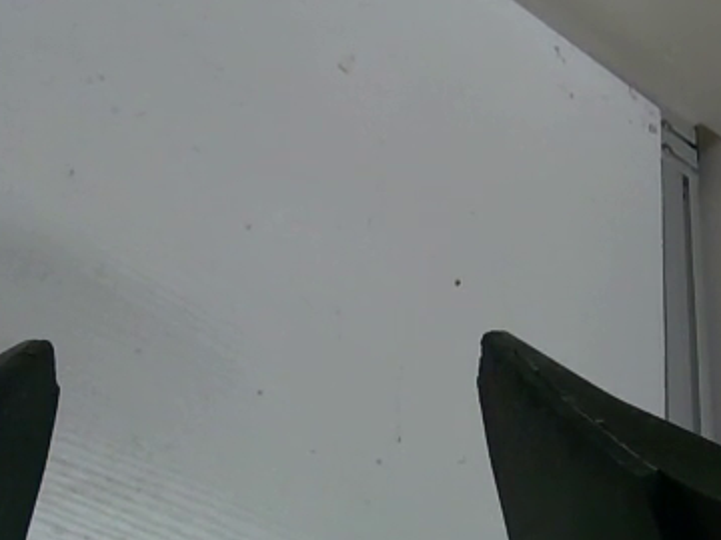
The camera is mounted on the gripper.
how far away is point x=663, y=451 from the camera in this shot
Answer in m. 0.090 m
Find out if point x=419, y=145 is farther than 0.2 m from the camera yes
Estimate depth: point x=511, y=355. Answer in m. 0.129 m
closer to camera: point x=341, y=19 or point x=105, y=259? point x=105, y=259
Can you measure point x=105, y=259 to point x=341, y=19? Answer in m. 0.242 m
